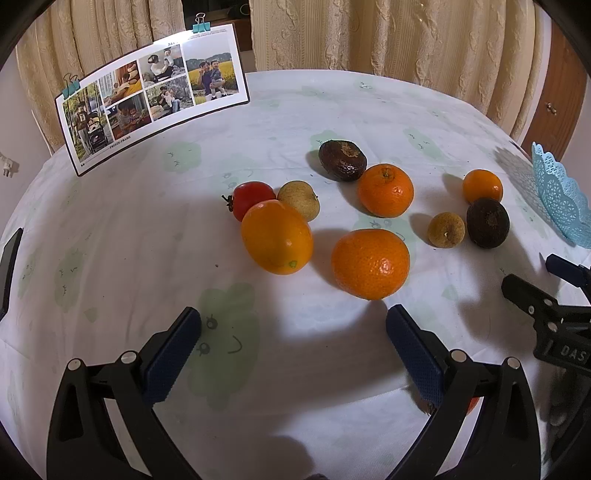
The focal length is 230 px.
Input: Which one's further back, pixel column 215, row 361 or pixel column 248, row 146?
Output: pixel column 248, row 146
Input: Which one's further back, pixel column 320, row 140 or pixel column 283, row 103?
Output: pixel column 283, row 103
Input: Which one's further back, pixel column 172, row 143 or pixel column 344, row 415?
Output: pixel column 172, row 143
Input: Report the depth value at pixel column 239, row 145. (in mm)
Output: 214mm
